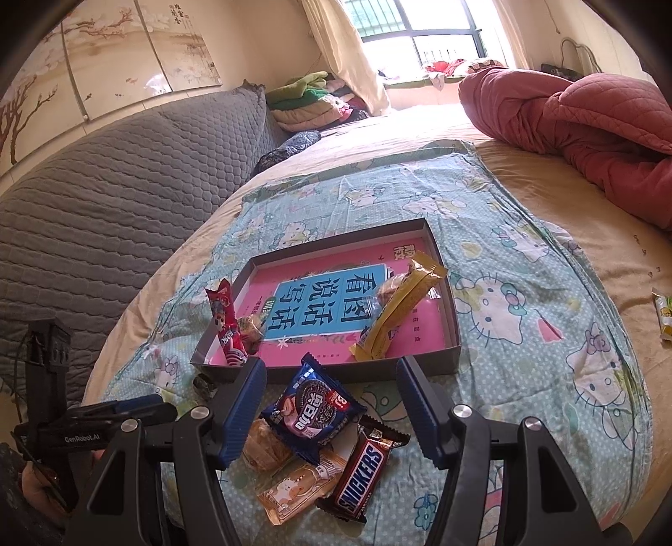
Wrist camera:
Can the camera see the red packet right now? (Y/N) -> Y
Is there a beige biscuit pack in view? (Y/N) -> Y
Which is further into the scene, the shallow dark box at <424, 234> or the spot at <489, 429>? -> the shallow dark box at <424, 234>
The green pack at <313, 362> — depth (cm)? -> This image doesn't seem to have a green pack in it.
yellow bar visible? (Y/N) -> Y
